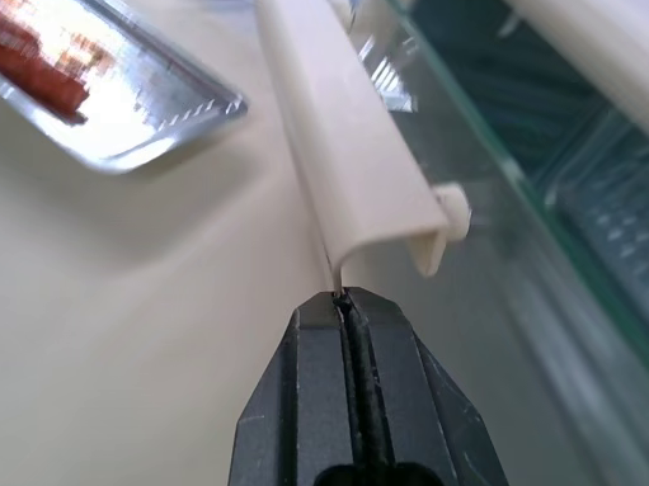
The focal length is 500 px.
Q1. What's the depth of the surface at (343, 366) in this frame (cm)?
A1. It's 6.8 cm away.

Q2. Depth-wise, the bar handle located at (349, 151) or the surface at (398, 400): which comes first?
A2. It looks like the surface at (398, 400) is nearer.

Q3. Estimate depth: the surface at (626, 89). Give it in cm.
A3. Approximately 12.9 cm.

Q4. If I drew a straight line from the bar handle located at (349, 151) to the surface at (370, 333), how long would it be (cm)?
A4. That's roughly 5.3 cm.

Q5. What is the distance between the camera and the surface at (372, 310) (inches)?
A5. It's 3.1 in away.

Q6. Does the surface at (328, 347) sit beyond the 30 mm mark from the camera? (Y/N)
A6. Y

